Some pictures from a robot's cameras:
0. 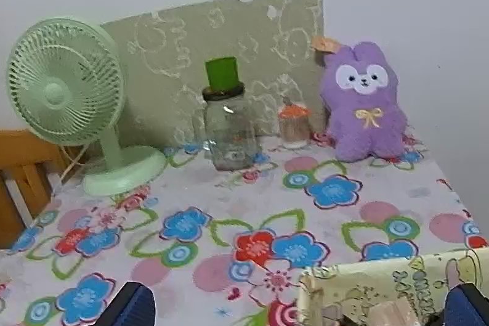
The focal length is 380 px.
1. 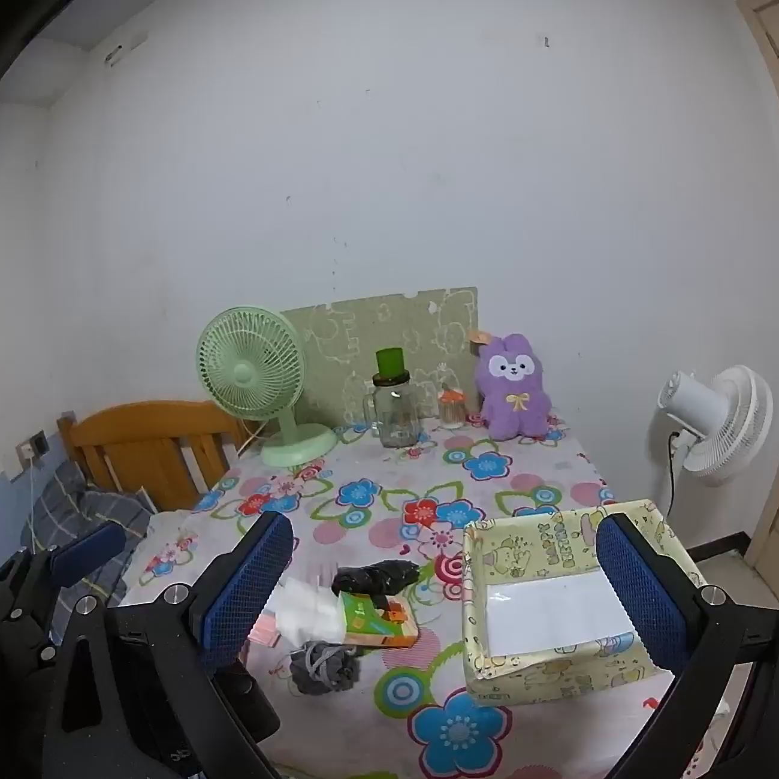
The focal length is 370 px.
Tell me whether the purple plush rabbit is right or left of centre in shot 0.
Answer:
right
